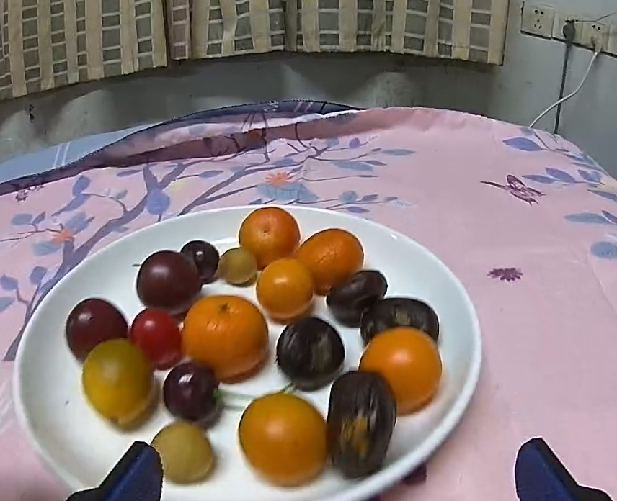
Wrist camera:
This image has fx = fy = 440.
**Question:** Report the depth value at the small red tomato at pixel (156, 335). Reply in plain English.
**Answer:** I'd say 0.221 m.

**Question:** how far away is the small red tomato at pixel (156, 335) from pixel (132, 219)
Reply in plain English.
**Answer:** 0.230 m

**Question:** Judge whether pixel (28, 311) lies more than 0.2 m away from the camera.
**Answer:** Yes.

**Question:** Could you tell me how far apart pixel (61, 486) and pixel (491, 114) really are? Reply in plain English.
**Answer:** That's roughly 1.155 m.

**Question:** For my depth test, please say which of pixel (132, 219) and pixel (88, 184) is the farther object. Reply in plain English.
**Answer:** The farther one is pixel (88, 184).

**Question:** Along the camera's viewing axis, how much farther is pixel (553, 415) than pixel (61, 486)? Reply in plain English.
**Answer:** About 0.025 m further away.

**Question:** What's the distance from my viewpoint to pixel (120, 271)? Reply in plain English.
**Answer:** Maybe 0.295 m.

**Question:** Let me know the depth of pixel (491, 114). Reply in plain English.
**Answer:** Estimated at 1.045 m.

